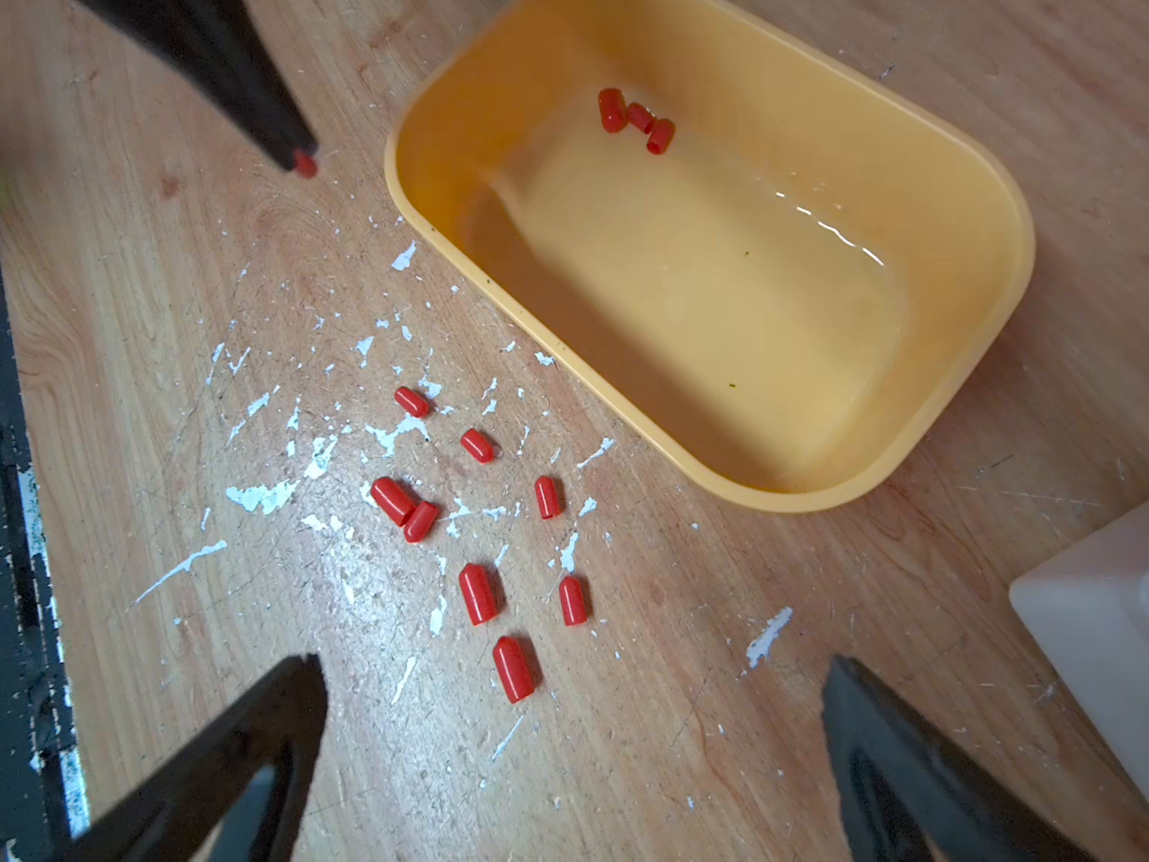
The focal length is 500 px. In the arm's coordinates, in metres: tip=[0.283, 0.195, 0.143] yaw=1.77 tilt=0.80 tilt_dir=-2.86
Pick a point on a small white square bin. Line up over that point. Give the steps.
Small white square bin: at (1091, 609)
Going straight down, the gripper lands at: (611, 633)
Error right in the image ≈ 0.153 m
Error up in the image ≈ 0.012 m
Image right, in the arm's axes = (cos(yaw), sin(yaw)) = (cos(1.77), sin(1.77)) = (-0.198, 0.980)
Image up, in the arm's axes = (-sin(yaw), cos(yaw)) = (-0.980, -0.198)
Move = error right * image right + error up * image up = 0.153 * (-0.198, 0.980) + 0.012 * (-0.980, -0.198) = (-0.042, 0.148) m
Goal = tip + move = (0.283, 0.195) + (-0.042, 0.148) = (0.241, 0.343) m
Distance to move = sqrt((-0.042)^2 + 0.148^2) = 0.154 m
Already lined up (within 0.02 m)? 0.154 >= 0.02, so no
